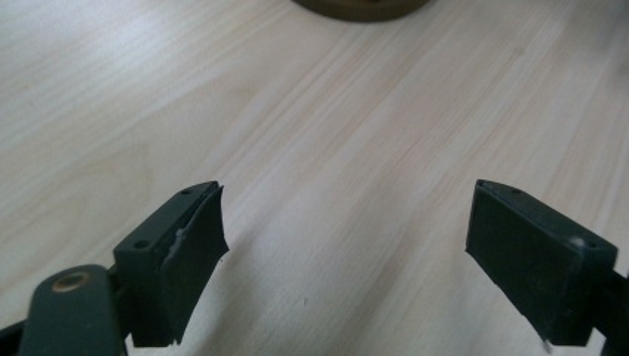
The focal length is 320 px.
Taking 8 cm as the threshold, is pixel (x=33, y=266) beyond it from the camera? Answer yes or no.
Answer:
Yes.
From the camera's point of view, is pixel (x=442, y=48) more than 10 cm away? Answer yes or no.
Answer:
Yes.
Now find how far pixel (x=330, y=319) is from pixel (x=442, y=48). Use centimetres.
Answer:
15.0 cm.
For this image, determine the depth of pixel (x=77, y=117). Use centimetres.
Answer:
14.2 cm.
